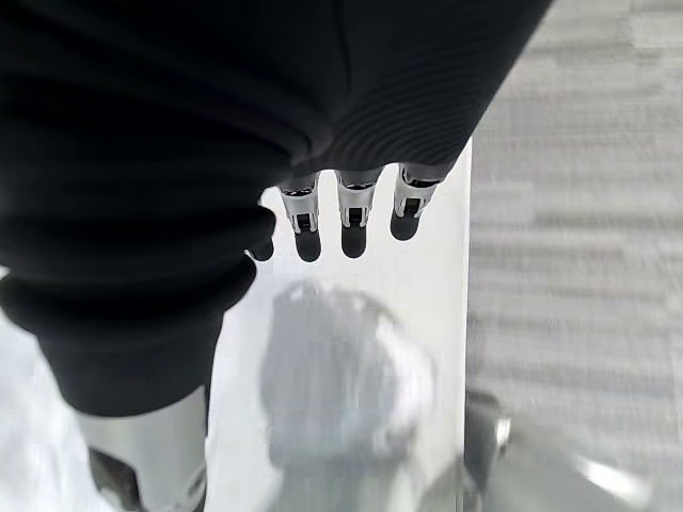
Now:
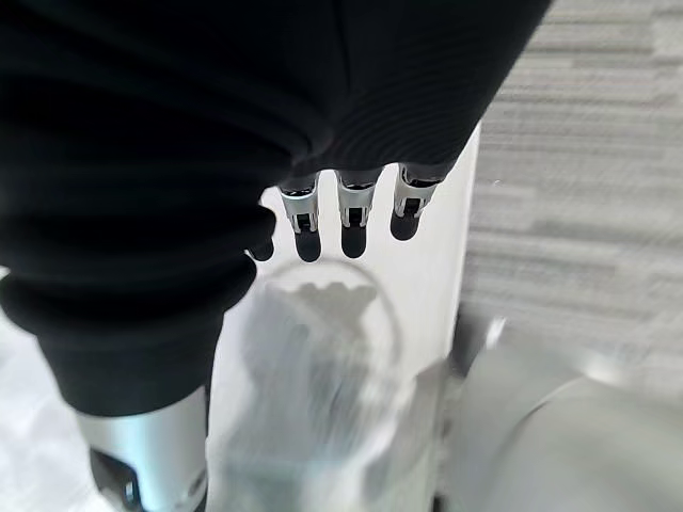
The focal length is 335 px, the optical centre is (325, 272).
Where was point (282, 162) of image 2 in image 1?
on the gripper
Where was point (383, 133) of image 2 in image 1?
on the gripper
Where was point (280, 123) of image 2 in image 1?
on the gripper
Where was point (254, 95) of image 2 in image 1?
on the gripper
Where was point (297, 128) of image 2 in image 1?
on the gripper
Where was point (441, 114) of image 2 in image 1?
on the gripper
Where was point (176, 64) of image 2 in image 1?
on the gripper
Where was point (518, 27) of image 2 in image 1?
on the gripper
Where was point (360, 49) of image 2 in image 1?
on the gripper
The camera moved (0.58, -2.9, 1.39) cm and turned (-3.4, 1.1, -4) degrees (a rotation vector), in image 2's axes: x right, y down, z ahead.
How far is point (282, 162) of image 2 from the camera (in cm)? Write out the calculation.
Match in image 1: it moves with the camera, so can't triangulate
Depth: about 6.4 cm
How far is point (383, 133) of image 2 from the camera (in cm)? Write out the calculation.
Match in image 1: it moves with the camera, so can't triangulate
Depth: about 8.1 cm
